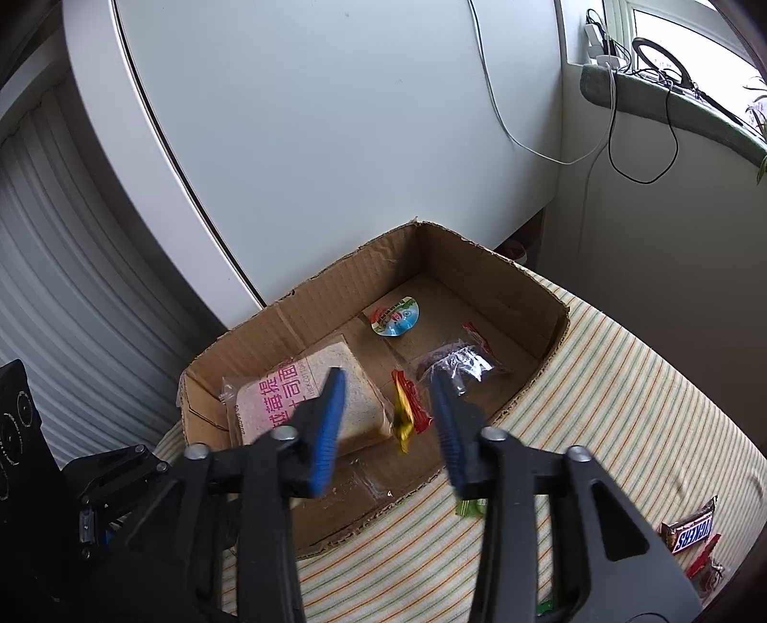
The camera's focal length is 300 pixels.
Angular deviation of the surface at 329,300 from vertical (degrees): 9
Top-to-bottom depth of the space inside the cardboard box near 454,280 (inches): 2.2
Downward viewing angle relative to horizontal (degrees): 49
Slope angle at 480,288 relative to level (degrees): 79
